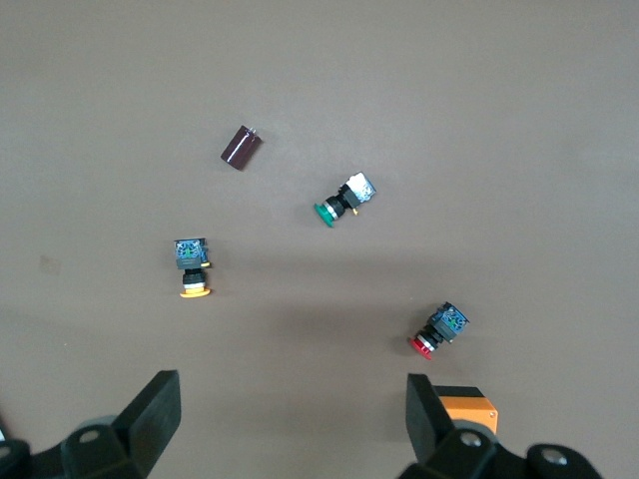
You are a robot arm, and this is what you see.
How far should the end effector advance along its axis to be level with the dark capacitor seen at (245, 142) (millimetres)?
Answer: About 352 mm
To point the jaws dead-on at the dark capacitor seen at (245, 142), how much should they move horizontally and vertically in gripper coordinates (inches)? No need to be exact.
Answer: 3 in left, 6 in up
